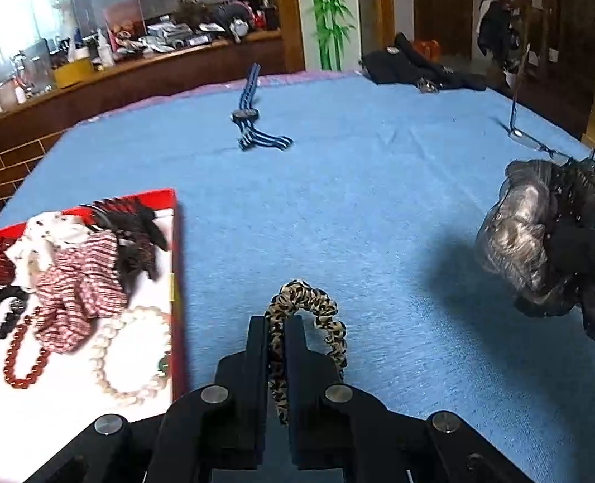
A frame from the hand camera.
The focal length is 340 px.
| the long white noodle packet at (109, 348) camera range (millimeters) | not in view |
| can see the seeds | no |
